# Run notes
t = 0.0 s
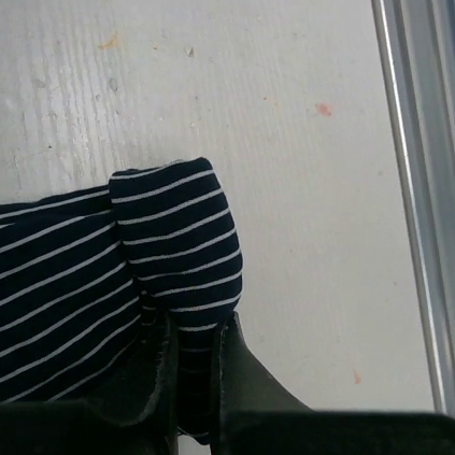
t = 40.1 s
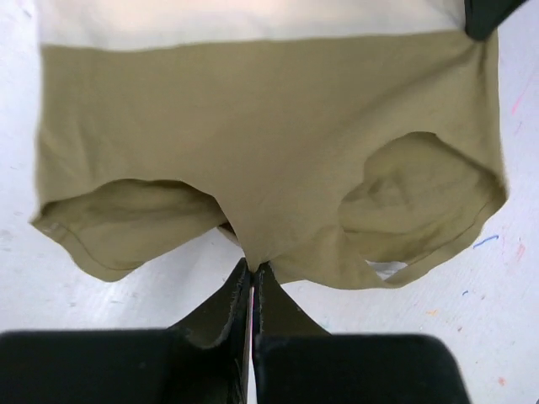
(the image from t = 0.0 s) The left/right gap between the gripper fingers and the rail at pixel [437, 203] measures 12.5 centimeters right.
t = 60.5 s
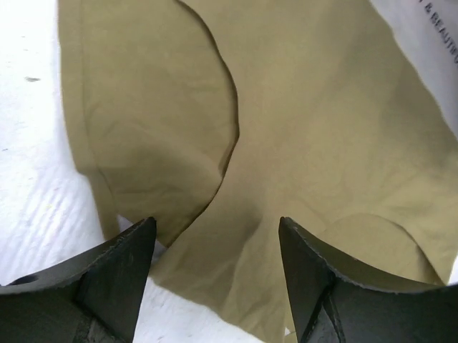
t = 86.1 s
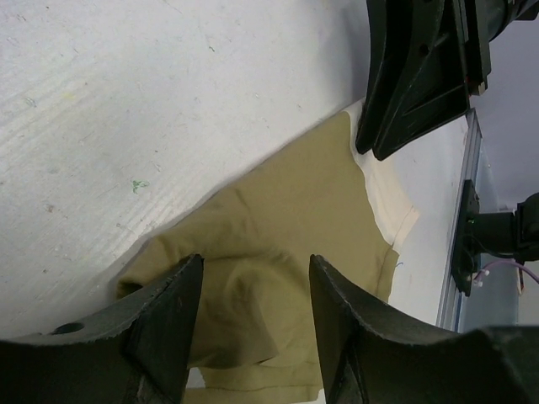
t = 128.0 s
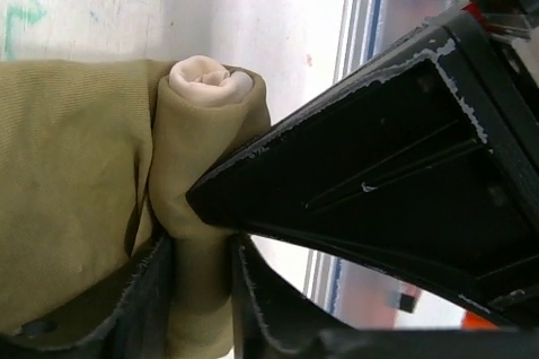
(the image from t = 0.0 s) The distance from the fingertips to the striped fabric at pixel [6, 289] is 6.4 centimeters.
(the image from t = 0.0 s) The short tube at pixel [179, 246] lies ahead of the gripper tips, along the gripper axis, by 0.6 centimeters.
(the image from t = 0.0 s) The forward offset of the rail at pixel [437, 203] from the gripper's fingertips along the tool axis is 9.3 centimeters.
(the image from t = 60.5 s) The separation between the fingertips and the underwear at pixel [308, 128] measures 7.9 centimeters.
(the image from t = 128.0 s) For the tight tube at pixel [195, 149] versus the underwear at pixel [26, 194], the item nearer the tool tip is the tight tube.
